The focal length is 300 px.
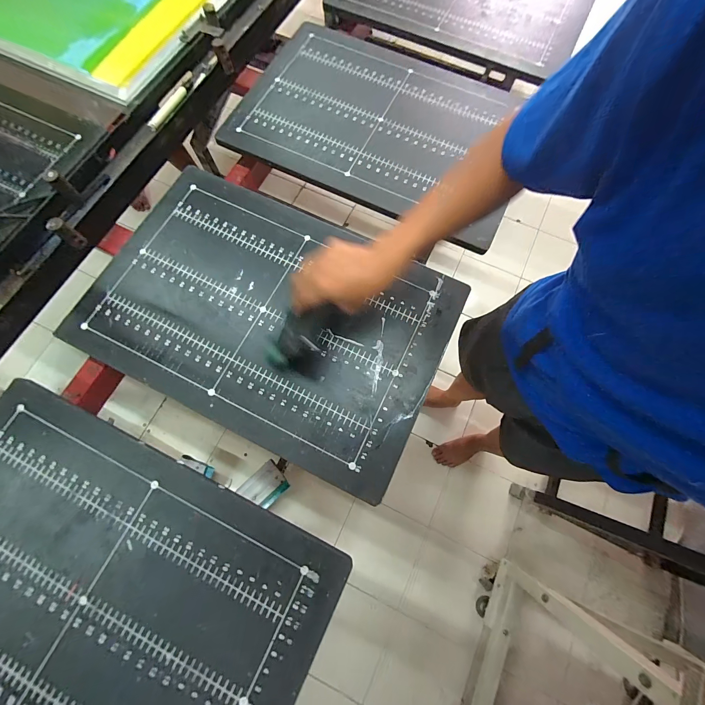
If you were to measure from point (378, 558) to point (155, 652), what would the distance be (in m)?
0.99

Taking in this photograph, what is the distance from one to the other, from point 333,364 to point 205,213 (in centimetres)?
38.7

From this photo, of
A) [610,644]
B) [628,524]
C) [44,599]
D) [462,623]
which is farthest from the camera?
[462,623]

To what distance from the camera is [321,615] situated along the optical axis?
15.93 inches

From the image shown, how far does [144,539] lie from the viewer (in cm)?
42.7

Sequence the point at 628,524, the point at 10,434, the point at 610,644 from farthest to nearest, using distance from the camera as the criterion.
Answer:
1. the point at 628,524
2. the point at 610,644
3. the point at 10,434

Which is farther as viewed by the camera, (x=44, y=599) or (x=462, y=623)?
(x=462, y=623)

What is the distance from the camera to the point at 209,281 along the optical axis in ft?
1.76

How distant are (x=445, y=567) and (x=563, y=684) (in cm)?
60.3

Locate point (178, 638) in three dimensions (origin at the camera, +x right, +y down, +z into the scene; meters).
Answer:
(-0.231, 0.380, 0.403)

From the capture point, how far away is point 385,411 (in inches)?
18.79

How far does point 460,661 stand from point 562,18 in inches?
82.37

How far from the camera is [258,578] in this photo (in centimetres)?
41.7

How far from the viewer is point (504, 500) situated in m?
1.26

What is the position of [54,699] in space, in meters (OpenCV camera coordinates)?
(-0.373, 0.435, 0.380)

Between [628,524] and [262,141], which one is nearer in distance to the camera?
[262,141]

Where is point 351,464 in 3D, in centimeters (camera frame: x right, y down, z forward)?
(-0.1, 16.9, 45.7)

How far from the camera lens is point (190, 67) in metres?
0.68

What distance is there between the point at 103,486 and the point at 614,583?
1.82 m

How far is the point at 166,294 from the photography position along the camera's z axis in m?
0.53

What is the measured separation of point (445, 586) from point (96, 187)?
163.1cm

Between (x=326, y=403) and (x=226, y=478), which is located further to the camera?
(x=226, y=478)

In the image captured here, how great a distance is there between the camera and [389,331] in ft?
1.70
